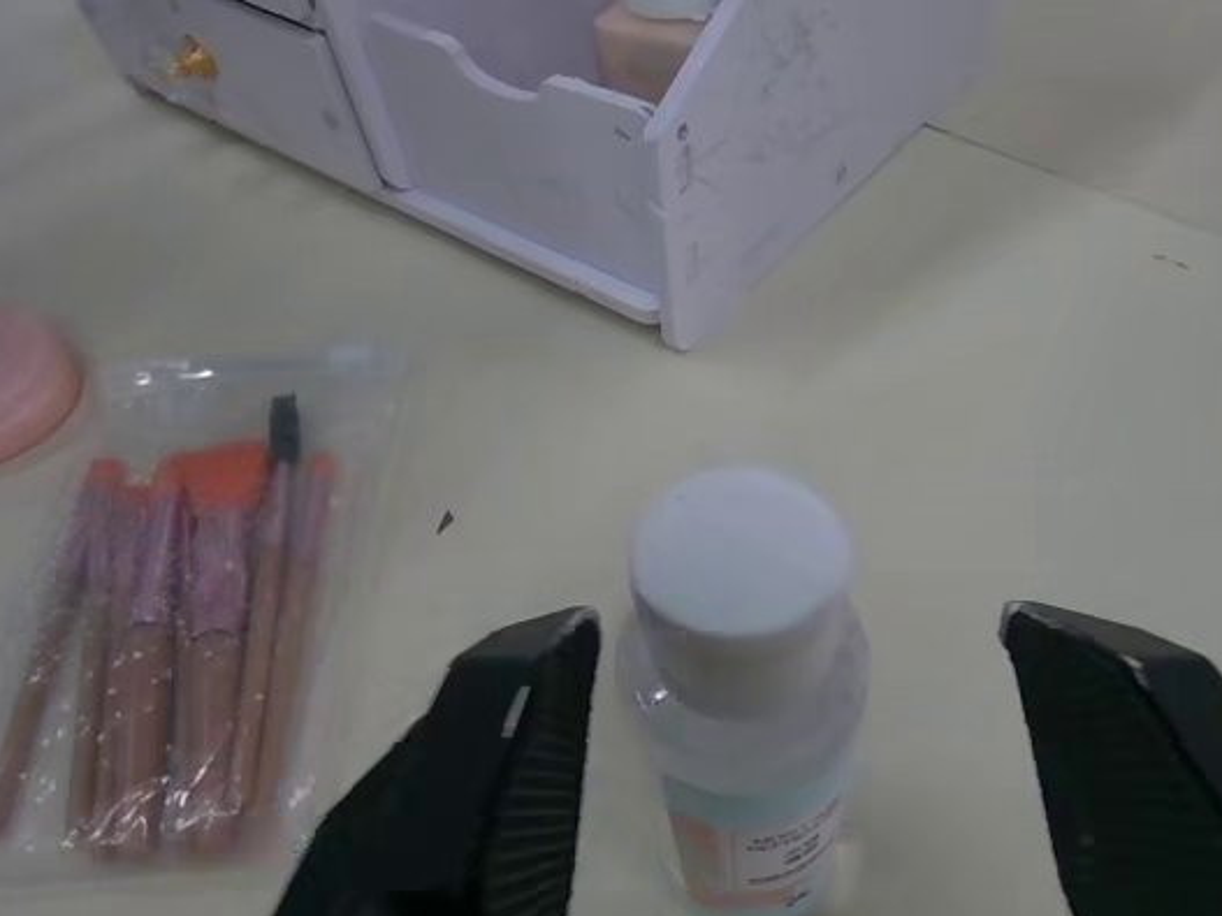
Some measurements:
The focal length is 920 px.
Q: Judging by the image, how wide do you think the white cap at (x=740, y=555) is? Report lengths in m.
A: Maybe 0.020 m.
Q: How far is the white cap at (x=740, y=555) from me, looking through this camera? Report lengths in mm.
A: Depth: 88 mm.
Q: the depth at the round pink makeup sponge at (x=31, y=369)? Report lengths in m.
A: Roughly 0.251 m from the viewpoint.
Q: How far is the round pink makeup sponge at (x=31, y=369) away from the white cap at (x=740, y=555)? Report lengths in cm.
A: I'd say 25.8 cm.
